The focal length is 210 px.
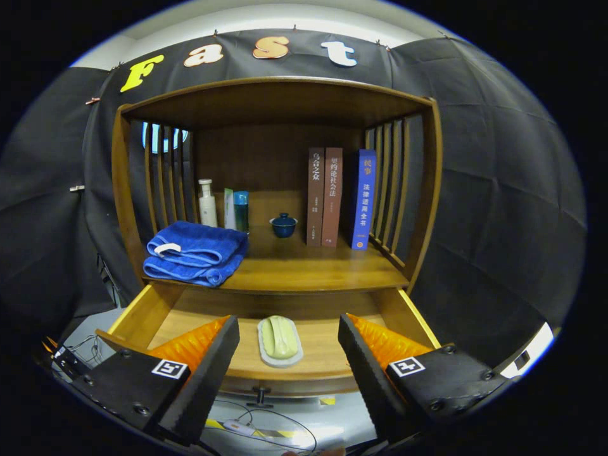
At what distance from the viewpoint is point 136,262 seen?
0.288 meters

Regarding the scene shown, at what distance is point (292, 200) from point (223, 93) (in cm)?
41.0

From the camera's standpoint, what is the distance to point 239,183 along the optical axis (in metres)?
0.583

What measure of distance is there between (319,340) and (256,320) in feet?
0.444

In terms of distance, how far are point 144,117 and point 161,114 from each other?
3.8cm

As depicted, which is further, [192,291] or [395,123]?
[192,291]

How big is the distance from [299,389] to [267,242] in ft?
1.263

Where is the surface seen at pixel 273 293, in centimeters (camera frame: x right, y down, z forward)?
(-4.8, 12.2, 31.9)

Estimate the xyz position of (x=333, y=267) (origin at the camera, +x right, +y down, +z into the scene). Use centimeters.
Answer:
(5.9, 8.9, 39.9)

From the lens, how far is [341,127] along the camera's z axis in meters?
0.549

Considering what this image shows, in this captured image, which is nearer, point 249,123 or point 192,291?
point 192,291

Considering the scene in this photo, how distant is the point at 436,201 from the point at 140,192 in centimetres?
120.5

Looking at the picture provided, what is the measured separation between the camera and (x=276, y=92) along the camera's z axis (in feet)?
0.880

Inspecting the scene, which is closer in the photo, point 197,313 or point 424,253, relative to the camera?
point 424,253

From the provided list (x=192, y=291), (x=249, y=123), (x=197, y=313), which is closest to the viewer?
(x=197, y=313)

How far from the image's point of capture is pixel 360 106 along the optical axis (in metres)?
0.330

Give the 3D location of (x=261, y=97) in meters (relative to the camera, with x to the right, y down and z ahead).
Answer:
(-0.067, -0.264, 0.288)

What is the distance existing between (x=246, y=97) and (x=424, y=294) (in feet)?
3.483

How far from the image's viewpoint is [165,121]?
1.094 feet

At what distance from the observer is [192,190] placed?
0.546 m

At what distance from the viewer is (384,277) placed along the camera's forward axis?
1.177 ft

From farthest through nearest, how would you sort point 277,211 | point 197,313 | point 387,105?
point 277,211 → point 197,313 → point 387,105

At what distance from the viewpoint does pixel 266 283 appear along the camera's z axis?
13.27 inches
